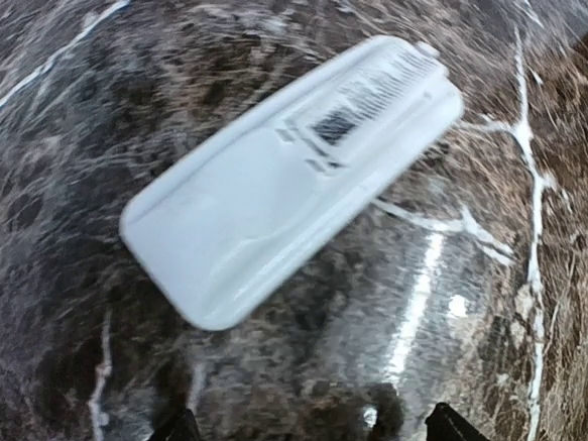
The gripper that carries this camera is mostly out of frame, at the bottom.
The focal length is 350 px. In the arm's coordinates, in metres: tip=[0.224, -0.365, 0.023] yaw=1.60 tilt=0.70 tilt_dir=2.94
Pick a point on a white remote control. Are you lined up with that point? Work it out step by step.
White remote control: pixel (237, 216)
Where the gripper would land if it went straight down: (308, 419)
Error right in the image ≈ -0.023 m
Error up in the image ≈ 0.060 m
Image right, in the arm's axes = (cos(yaw), sin(yaw)) = (cos(1.60), sin(1.60)) = (-0.029, 1.000)
Image up, in the arm's axes = (-sin(yaw), cos(yaw)) = (-1.000, -0.029)
Move = error right × image right + error up × image up = -0.023 × (-0.029, 1.000) + 0.060 × (-1.000, -0.029) = (-0.059, -0.025) m
Target = tip + move = (0.224, -0.365) + (-0.059, -0.025) = (0.165, -0.390) m
Length of the move = √((-0.059)² + (-0.025)²) = 0.064 m
Lined up (within 0.02 m)? 0.064 ≥ 0.02, so no
